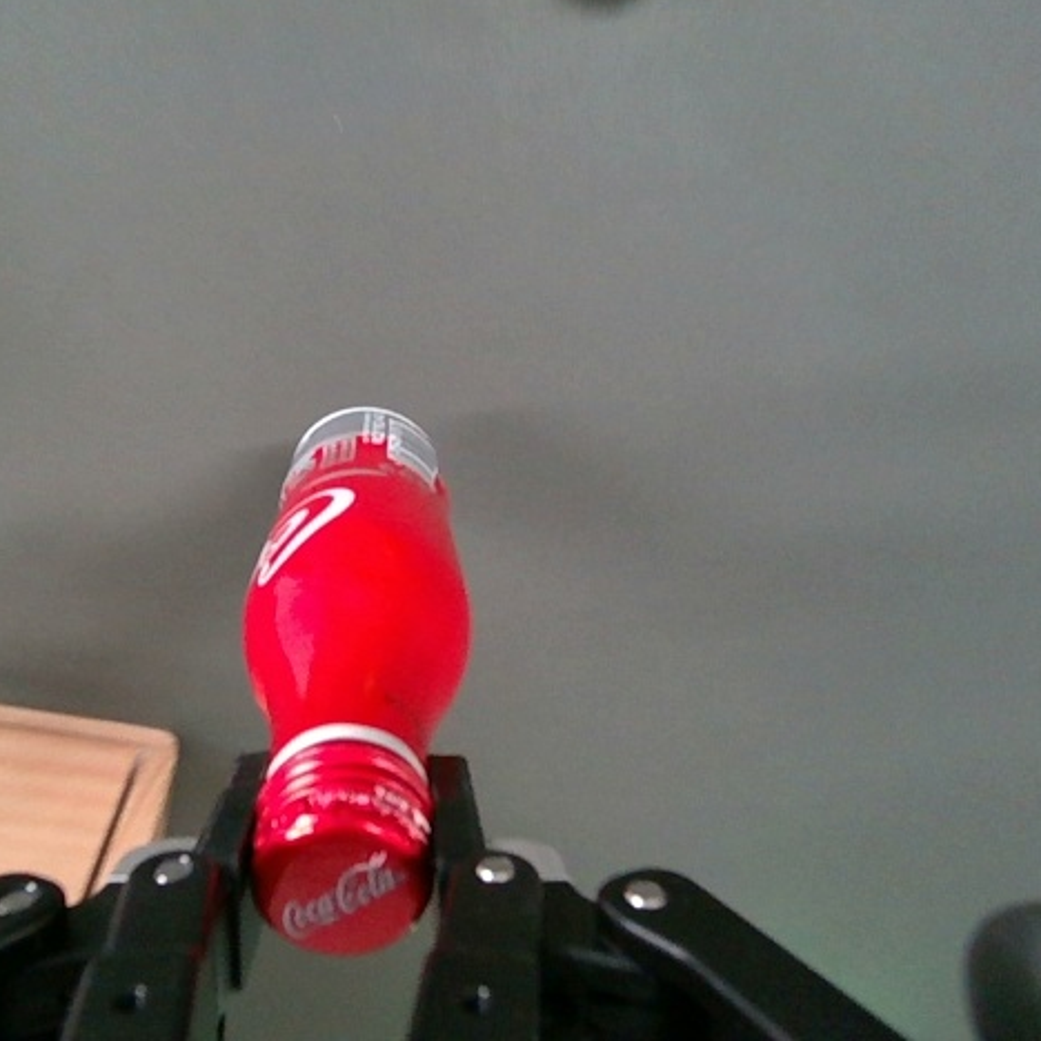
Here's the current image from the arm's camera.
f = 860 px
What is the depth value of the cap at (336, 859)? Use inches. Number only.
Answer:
4.8
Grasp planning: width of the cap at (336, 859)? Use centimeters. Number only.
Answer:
2.5
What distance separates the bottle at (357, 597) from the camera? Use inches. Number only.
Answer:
6.7
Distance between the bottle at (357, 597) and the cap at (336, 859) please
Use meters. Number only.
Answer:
0.059
